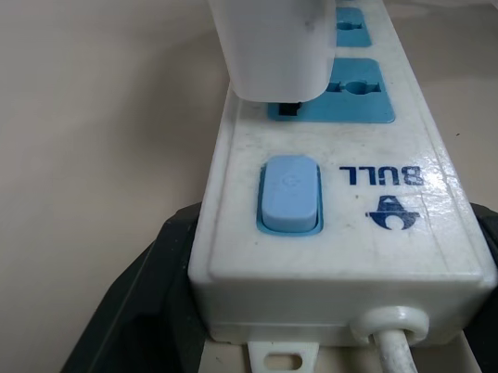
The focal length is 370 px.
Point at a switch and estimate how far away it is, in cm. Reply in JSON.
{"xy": [291, 177], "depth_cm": 7.8}
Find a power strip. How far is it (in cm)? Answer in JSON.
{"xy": [398, 259], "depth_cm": 6.9}
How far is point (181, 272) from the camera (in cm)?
6.8
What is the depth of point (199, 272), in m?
0.07
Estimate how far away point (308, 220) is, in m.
0.07
